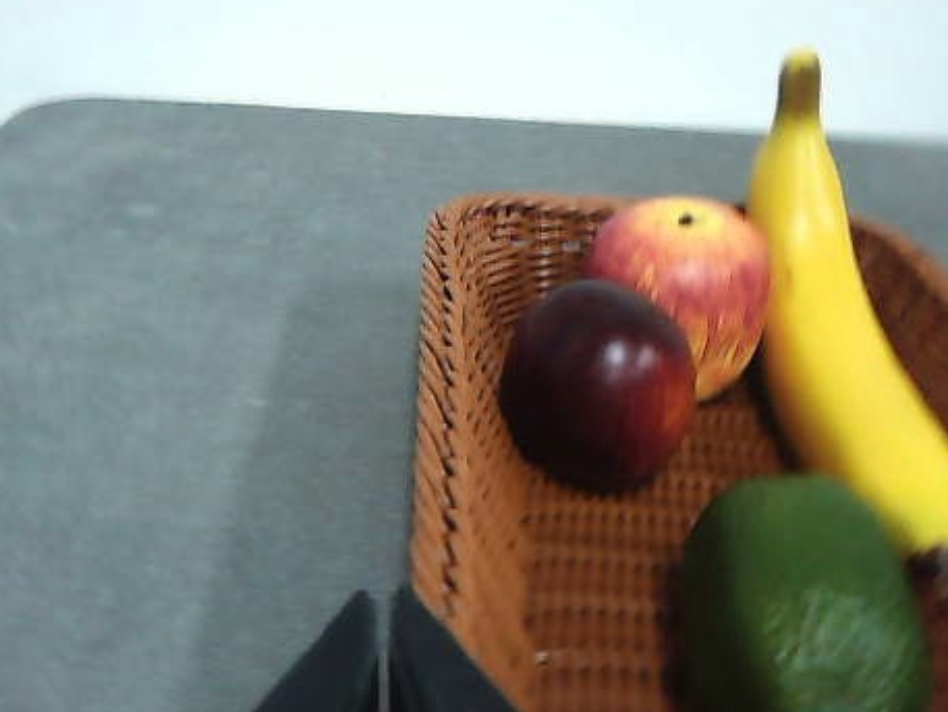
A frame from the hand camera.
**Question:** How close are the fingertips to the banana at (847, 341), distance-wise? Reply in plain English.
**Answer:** Straight-line range from the fingertips to the banana at (847, 341): 0.260 m.

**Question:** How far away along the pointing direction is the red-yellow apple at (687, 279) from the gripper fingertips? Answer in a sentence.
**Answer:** In the pointing direction, the distance still to close between the jaws and the red-yellow apple at (687, 279) is 0.216 m.

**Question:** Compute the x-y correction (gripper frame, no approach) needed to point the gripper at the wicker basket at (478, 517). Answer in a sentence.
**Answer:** To line the gripper up with the wicker basket at (478, 517) in its own frame, it should move 0.023 m to the right and 0.045 m down.

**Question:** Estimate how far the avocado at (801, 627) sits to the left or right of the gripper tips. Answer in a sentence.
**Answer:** The left-right offset of the avocado at (801, 627) with respect to the end effector is 0.092 m to the right.

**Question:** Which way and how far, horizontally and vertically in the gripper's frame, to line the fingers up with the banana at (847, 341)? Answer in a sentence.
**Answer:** The sideways and vertical offset from the gripper's axis to the banana at (847, 341) is 0.157 m to the right and 0.027 m down.

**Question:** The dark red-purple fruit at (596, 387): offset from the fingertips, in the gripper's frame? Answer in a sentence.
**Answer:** The TCP reaches the dark red-purple fruit at (596, 387) after a tool-frame translation of 0.065 m to the right, 0.031 m down and 0.171 m forward.

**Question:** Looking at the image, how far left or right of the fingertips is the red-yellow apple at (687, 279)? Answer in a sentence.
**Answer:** For the fingers to line up with the red-yellow apple at (687, 279), the hand should shift 0.104 m to the right.

